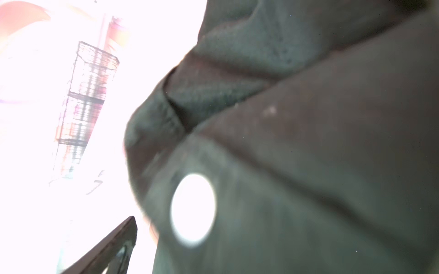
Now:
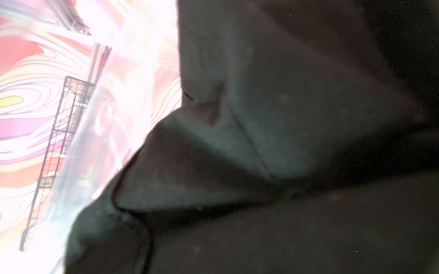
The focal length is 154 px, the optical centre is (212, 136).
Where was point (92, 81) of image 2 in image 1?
[102, 48]
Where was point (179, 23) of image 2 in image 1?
out of view
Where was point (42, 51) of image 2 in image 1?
[53, 15]
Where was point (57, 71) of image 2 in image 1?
[70, 36]
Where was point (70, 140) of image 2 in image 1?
[85, 104]
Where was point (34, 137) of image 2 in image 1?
[52, 100]
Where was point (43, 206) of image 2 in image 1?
[64, 163]
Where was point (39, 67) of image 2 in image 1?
[52, 31]
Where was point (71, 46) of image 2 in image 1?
[81, 11]
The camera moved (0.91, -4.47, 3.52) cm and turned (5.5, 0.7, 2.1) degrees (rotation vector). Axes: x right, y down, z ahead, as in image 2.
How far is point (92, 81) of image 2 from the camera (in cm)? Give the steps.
In image 1: (102, 48)
Lens distortion: small, but non-square pixels can throw off triangulation
Depth ≈ 50.5 cm
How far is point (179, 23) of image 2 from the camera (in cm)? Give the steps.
In image 1: out of view, so can't triangulate
Depth ≈ 7.7 cm
